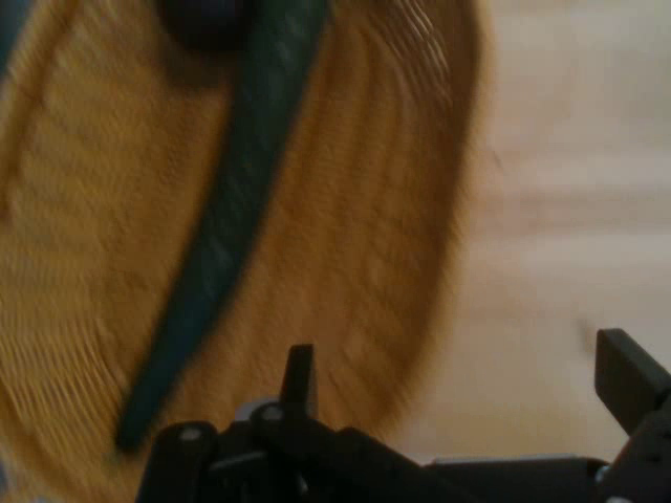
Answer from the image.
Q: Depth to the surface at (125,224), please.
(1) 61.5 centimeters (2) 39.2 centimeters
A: (2)
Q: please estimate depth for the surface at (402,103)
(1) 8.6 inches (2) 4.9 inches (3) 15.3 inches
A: (3)
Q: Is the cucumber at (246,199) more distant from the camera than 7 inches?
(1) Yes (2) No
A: (1)
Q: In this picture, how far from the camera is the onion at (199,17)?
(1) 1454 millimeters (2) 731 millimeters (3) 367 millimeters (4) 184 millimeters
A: (3)
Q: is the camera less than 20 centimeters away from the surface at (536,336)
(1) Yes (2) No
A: (2)
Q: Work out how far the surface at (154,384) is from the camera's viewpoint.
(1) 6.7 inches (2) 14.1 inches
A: (2)
